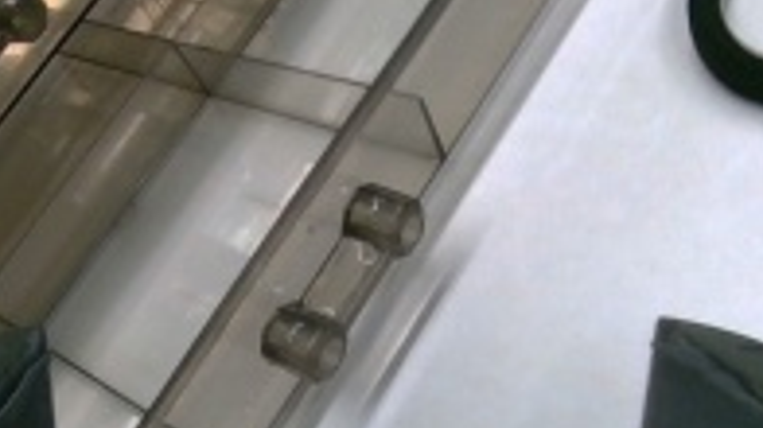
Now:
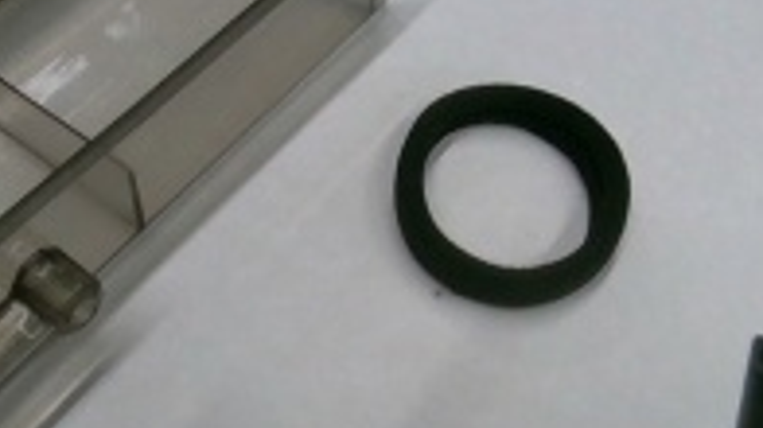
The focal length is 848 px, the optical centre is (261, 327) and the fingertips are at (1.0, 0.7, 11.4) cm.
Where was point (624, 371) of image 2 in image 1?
out of view
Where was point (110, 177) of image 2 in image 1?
[401, 113]
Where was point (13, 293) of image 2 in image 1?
[345, 231]
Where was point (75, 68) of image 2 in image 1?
[342, 47]
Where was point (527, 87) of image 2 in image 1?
out of view
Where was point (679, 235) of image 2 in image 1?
out of view
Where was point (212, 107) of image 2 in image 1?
[480, 22]
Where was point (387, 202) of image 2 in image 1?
[688, 53]
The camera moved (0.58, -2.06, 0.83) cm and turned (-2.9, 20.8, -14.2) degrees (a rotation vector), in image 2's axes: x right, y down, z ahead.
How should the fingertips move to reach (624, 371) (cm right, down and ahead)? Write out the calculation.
Match in image 1: out of view, so can't triangulate
Depth by eye ~ 14.3 cm
Right of the camera = (x - centre x) * depth / focal length = (624 - 261) * 14.3 / 848 = 6.1 cm
Down from the camera = (y - centre y) * depth / focal length = (371 - 327) * 14.3 / 848 = 0.7 cm
Offset = (right, down, depth) - fingertips = (6.1, 0.7, 14.3) - (1.0, 0.7, 11.4) = (5.1, 0.0, 2.9) cm
If I closed now, would that point be between the fingertips? no
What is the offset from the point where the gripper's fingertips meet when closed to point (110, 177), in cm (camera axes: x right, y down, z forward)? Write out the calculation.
Match in image 1: (401, 113)
Lens distortion: small
Without the rotation = (401, 113) rotated by (2.9, -20.8, 14.2) degrees = (147, 71)
Shift in y = 71 - 177 = -106 px
Pixels from centre = 71 - 327 = -256 px
Depth = (focal length * move down - pixels from centre * move ahead) / shift = (848 * (-2.06) - (-256) * 0.83) / (-106) = (-1746.88 - (-212.48)) / (-106) = -1534.4 / (-106) = 14.5 cm
Right of the camera = (x - centre x) * depth / focal length = (110 - 261) * 14.5 / 848 = -2.6 cm
Down from the camera = (y - centre y) * depth / focal length = (177 - 327) * 14.5 / 848 = -2.6 cm
Offset = (right, down, depth) - fingertips = (-2.6, -2.6, 14.5) - (1.0, 0.7, 11.4) = (-3.6, -3.3, 3.1) cm
If I closed now, would that point be between the fingertips? no
